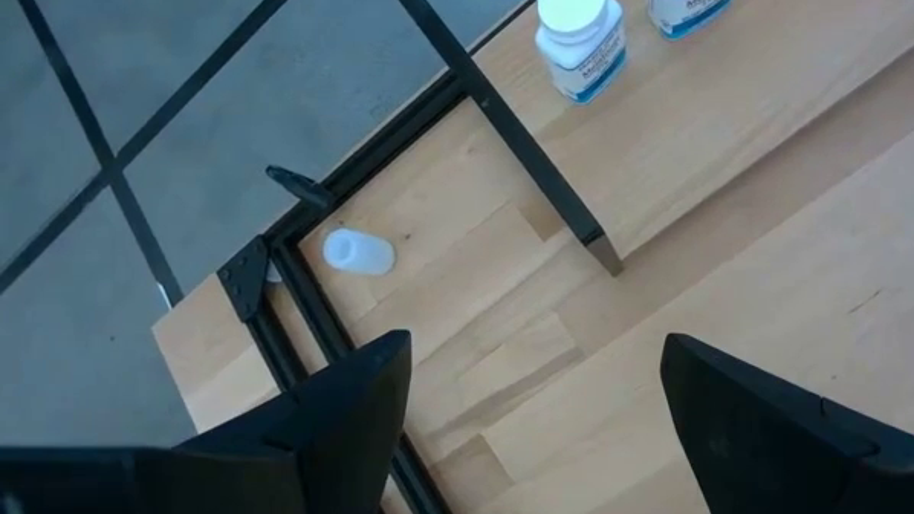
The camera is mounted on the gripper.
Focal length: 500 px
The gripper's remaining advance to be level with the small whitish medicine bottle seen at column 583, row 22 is 21.1 cm.
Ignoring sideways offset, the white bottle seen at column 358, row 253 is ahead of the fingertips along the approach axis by 27.8 cm.
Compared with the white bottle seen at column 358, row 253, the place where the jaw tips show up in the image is lower.
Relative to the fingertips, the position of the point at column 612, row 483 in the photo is lower.
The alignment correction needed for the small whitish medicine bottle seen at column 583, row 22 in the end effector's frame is 3.9 cm right and 9.3 cm up.
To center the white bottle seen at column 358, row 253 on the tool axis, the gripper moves 11.8 cm left and 6.4 cm down.
